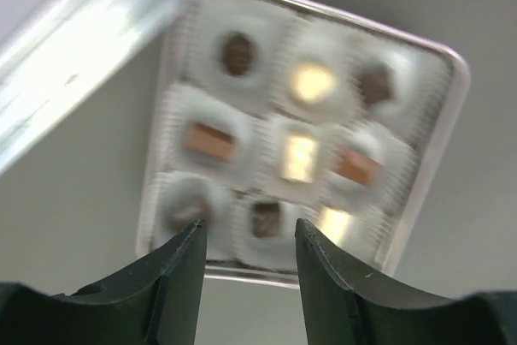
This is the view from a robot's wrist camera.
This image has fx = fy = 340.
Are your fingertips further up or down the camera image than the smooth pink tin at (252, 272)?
The fingertips are further up in the camera image.
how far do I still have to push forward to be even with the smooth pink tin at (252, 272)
That'd be 0.037 m.
